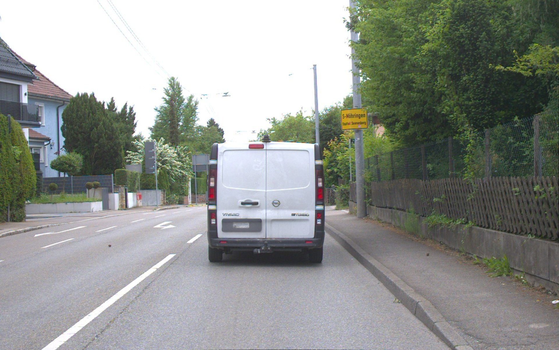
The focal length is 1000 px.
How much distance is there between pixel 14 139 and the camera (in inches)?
1320

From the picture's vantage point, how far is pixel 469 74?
15440 mm

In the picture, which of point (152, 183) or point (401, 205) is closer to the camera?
point (401, 205)

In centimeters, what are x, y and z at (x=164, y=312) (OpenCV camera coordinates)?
(-119, 148, 1054)

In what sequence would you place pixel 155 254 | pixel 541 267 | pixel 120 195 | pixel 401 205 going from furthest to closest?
pixel 120 195, pixel 401 205, pixel 155 254, pixel 541 267

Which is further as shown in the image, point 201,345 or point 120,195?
point 120,195

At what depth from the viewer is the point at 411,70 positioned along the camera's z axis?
1821 centimetres

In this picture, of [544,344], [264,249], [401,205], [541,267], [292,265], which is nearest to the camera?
[544,344]

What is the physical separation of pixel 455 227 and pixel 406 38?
4.19 m

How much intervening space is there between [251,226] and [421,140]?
30.6 ft

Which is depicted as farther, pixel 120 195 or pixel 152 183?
pixel 152 183

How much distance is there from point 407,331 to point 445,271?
4069 mm

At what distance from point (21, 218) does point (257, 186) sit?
2212 centimetres

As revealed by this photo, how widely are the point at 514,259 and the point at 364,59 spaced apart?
9.55 m

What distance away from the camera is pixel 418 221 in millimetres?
19471

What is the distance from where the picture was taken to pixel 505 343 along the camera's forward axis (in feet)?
27.3

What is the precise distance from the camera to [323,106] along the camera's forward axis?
61527mm

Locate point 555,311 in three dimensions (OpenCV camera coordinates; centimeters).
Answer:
(267, 133, 955)

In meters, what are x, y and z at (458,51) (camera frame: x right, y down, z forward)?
(2.77, -1.82, 15.24)

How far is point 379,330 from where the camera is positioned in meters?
9.54

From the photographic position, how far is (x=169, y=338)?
354 inches

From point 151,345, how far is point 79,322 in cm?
146

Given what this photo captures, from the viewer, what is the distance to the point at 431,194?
18.4m
